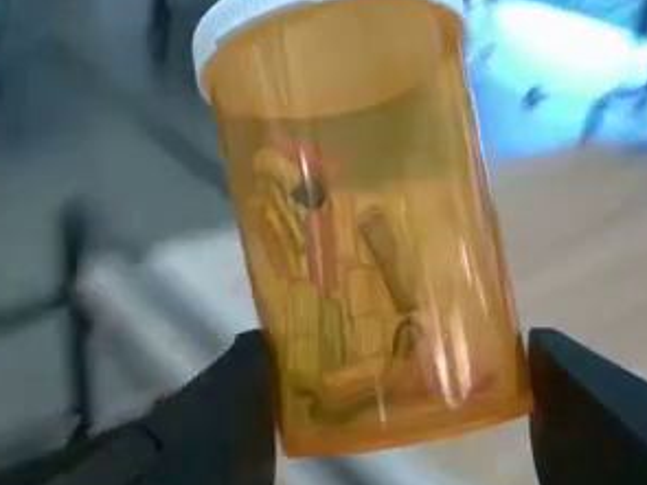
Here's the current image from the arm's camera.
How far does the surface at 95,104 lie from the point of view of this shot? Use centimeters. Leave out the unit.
329.8
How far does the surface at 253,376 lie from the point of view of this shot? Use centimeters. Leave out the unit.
9.1
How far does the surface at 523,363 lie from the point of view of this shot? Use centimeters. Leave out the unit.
10.2
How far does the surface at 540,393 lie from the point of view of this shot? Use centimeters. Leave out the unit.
9.5
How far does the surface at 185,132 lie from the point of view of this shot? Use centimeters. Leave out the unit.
311.1
